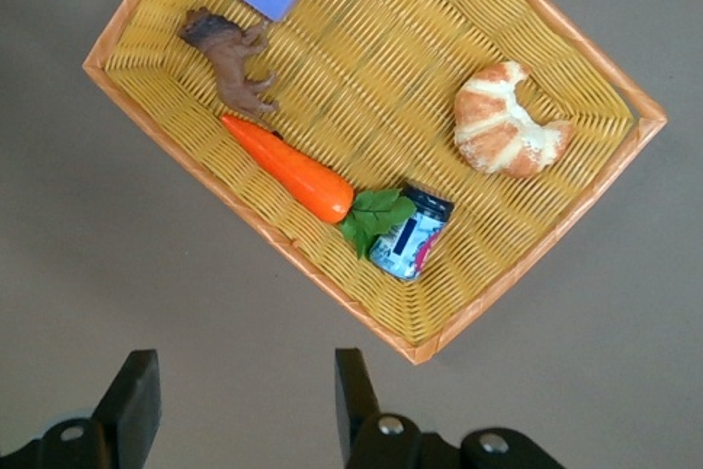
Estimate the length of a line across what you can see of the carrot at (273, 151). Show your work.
Real span: about 14.0 cm
Endpoints: (226, 114), (347, 211)
Span in pixels = sqrt((347 - 226)^2 + (211 - 114)^2) = 155 px
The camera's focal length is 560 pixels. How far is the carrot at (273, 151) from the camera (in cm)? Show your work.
Distance = focal length * real span / span in pixels = 560 * 14.0 / 155 = 50.6 cm
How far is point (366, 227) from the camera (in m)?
0.492
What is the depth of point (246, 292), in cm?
55.6
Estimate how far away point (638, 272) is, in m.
0.506
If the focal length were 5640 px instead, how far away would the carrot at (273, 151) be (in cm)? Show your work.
Distance = focal length * real span / span in pixels = 5640 * 14.0 / 155 = 509.4 cm
